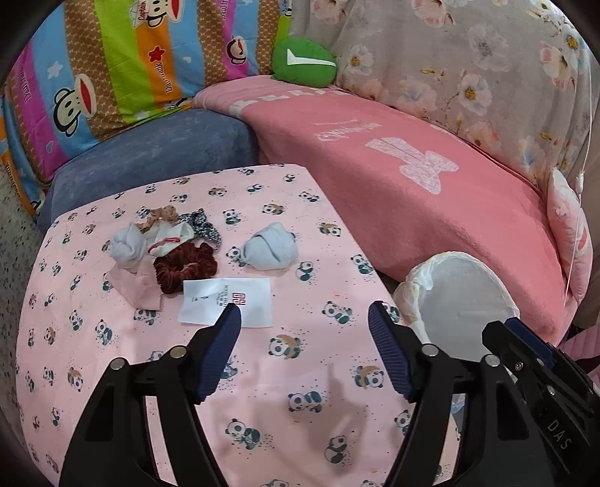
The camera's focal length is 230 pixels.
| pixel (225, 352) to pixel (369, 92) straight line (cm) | 124 |
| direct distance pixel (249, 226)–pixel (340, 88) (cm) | 111 |
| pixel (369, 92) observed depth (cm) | 95 |
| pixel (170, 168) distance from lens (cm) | 54 |
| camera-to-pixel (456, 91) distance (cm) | 63 |
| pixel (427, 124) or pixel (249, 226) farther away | pixel (427, 124) |
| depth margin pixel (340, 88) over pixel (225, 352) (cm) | 95 |
